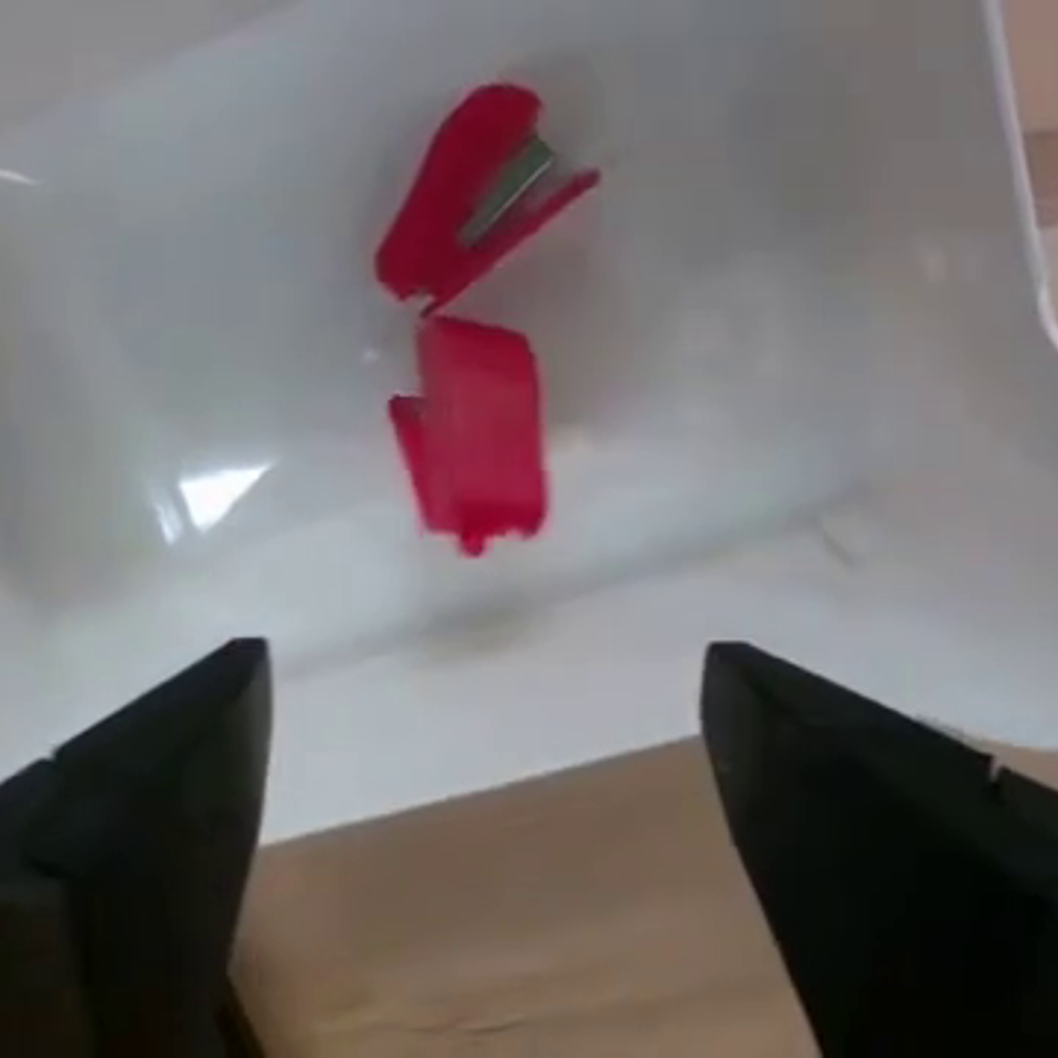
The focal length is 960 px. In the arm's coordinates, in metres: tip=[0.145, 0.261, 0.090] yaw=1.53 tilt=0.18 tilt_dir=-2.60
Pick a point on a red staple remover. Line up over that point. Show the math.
Red staple remover: at (465, 327)
Going straight down, the gripper lands at: (499, 538)
Offset right in the picture ≈ -0.007 m
Offset up in the picture ≈ 0.043 m
Picture right, in the arm's axes = (cos(yaw), sin(yaw)) = (cos(1.53), sin(1.53)) = (0.041, 0.999)
Picture up, in the arm's axes = (-sin(yaw), cos(yaw)) = (-0.999, 0.041)
Move = offset right × picture right + offset up × picture up = -0.007 × (0.041, 0.999) + 0.043 × (-0.999, 0.041) = (-0.043, -0.005) m
Target = tip + move = (0.145, 0.261) + (-0.043, -0.005) = (0.102, 0.256) m
Length of the move = √((-0.043)² + (-0.005)²) = 0.043 m
Lined up before moving (within 0.02 m)? 0.043 ≥ 0.02, so no
